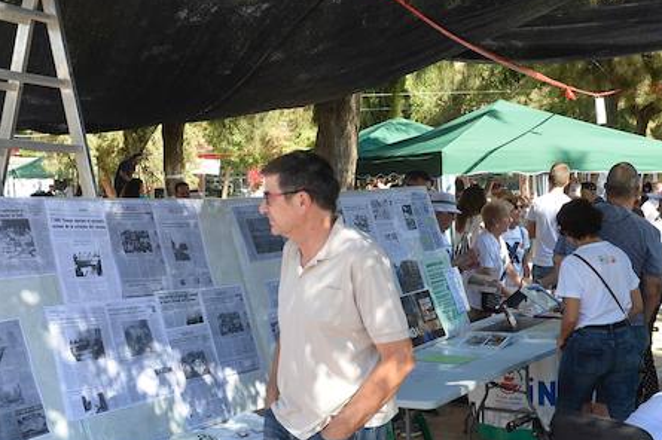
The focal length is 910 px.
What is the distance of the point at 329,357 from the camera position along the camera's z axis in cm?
252

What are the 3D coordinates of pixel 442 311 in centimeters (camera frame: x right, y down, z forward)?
(65, 53, 522)

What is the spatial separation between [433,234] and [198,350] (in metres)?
2.18

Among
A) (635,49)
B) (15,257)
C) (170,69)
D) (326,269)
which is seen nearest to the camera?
(326,269)

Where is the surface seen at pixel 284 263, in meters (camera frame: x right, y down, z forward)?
(-0.13, 0.13, 2.70)

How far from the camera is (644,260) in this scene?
191 inches

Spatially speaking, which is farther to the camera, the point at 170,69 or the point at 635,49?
the point at 635,49

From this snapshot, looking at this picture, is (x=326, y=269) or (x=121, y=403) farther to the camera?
(x=121, y=403)

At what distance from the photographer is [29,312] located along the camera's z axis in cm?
315

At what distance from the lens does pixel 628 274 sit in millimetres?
4107

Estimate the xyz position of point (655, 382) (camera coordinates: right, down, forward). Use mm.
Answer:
(2028, 1018, 5511)

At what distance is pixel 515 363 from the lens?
4387 millimetres

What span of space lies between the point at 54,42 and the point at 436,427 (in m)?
3.71

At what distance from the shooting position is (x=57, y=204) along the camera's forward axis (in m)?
3.42

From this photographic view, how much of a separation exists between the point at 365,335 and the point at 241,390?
4.70ft

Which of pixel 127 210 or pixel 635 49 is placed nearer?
pixel 127 210

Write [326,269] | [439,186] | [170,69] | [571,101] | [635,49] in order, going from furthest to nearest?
[571,101], [439,186], [635,49], [170,69], [326,269]

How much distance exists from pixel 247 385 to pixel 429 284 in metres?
1.71

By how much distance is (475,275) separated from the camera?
263 inches

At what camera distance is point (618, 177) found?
16.9 ft

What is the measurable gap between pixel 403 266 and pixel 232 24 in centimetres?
172

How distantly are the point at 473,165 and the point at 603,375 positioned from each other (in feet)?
19.6

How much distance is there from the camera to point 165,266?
372 cm
